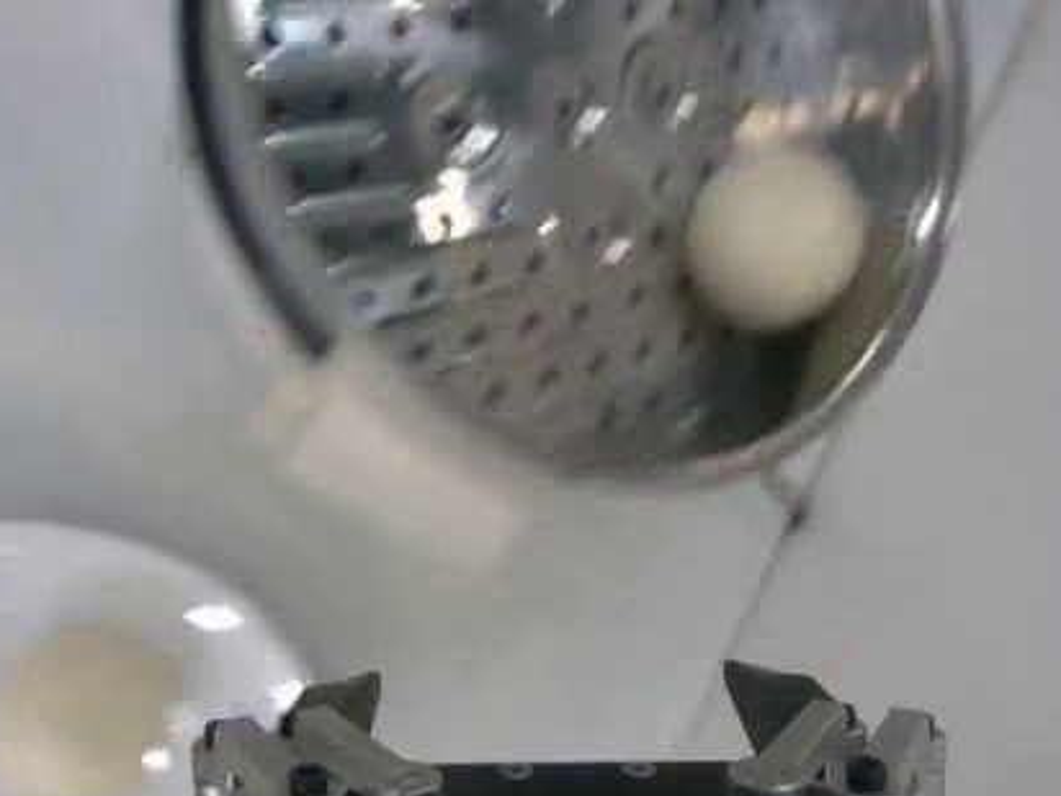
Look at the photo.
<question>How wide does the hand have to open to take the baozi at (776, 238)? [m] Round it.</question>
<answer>about 0.08 metres</answer>
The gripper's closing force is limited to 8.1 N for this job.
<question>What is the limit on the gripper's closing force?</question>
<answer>8.1 N</answer>
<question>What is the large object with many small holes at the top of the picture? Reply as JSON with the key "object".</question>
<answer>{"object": "metal strainer"}</answer>
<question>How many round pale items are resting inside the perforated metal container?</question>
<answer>There is one round pale item inside it.</answer>
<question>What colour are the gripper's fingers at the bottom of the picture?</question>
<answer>The gripper's fingers are dark grey.</answer>
